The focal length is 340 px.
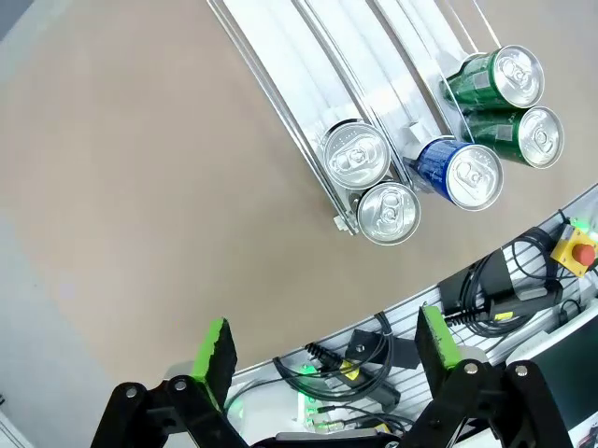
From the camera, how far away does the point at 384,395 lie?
2.059ft

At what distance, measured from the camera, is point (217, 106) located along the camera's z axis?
39.8cm

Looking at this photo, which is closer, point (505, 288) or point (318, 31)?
point (318, 31)

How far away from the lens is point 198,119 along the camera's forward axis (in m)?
0.402

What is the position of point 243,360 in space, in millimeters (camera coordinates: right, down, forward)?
(-82, 203, 486)

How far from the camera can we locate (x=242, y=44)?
37.2 cm

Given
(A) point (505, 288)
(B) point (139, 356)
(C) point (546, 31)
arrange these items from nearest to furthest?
(C) point (546, 31)
(B) point (139, 356)
(A) point (505, 288)

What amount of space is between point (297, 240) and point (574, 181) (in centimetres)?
43.8

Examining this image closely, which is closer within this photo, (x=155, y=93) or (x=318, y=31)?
(x=318, y=31)

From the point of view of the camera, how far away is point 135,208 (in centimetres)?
43.4

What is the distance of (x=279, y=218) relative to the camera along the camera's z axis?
1.408ft

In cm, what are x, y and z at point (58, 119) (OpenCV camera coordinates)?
(-36.3, -16.4, 40.7)

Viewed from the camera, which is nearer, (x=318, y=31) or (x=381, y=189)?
(x=381, y=189)

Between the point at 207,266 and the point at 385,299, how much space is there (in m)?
0.248

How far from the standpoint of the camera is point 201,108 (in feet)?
1.308

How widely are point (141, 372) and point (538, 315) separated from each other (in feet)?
2.680

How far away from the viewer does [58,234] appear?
1.481 ft

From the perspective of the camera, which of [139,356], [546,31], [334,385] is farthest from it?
[334,385]

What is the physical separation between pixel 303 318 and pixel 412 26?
0.418 m

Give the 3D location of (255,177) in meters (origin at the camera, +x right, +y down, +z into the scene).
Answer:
(-0.052, -0.062, 0.417)

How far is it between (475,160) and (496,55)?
10.1 cm

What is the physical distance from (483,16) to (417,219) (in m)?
0.320

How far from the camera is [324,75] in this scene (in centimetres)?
37.8
